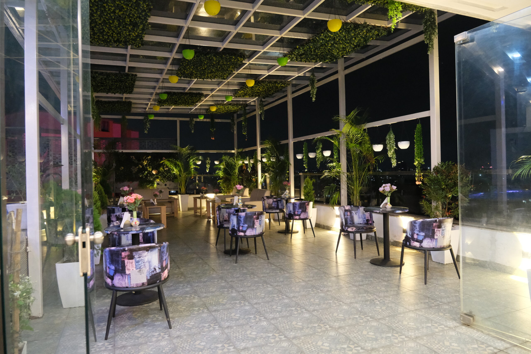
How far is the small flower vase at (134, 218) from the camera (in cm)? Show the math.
Edge pixels: (133, 211), (136, 226)
Physical size ≈ 15.5 cm
Size in the image = sqrt((136 - 133)^2 + (226 - 211)^2) = 15 px
Focal length ≈ 350 px
Distance from the camera = focal length * physical size / size in the image = 350 * 15.5 / 15 = 361.7 cm
